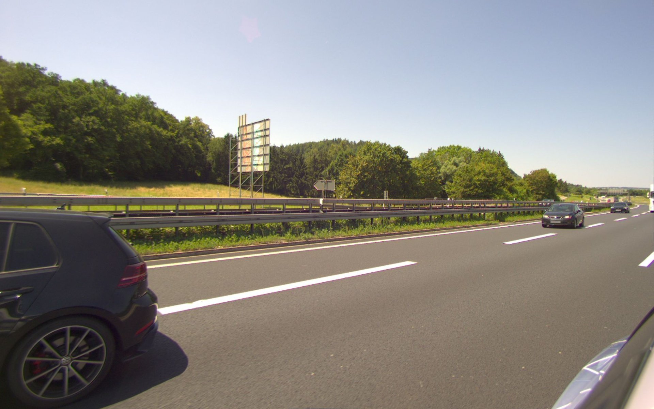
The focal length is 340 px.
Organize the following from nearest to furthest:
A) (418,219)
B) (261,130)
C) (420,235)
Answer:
1. (420,235)
2. (418,219)
3. (261,130)

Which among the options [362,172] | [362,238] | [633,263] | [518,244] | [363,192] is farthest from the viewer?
[362,172]

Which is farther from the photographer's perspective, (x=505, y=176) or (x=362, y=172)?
(x=505, y=176)

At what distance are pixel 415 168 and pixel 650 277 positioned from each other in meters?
50.7

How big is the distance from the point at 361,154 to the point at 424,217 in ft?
108

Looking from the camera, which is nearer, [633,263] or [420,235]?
[633,263]

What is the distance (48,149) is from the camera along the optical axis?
75.3 m

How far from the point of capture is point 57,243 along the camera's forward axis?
101 inches

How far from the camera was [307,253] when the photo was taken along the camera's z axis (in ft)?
32.1

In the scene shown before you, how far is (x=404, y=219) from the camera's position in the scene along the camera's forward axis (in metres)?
18.3

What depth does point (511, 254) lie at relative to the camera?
9462mm

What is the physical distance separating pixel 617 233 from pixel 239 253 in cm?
1697

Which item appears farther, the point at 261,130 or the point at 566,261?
the point at 261,130

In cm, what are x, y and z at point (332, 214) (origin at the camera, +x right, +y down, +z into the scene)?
(44, 55, 1427)

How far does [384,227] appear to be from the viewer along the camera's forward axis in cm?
1583

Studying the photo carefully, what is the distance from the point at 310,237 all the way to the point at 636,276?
29.7ft

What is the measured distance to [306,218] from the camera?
43.6 ft

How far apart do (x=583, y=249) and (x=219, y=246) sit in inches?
444

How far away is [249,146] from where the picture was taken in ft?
98.7

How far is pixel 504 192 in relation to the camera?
72.9 meters

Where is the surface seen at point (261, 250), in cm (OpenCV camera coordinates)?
(-187, 147, 1036)

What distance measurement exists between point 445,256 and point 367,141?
145ft

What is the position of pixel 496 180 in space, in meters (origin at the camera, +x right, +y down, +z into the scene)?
(37.80, -4.30, 73.43)
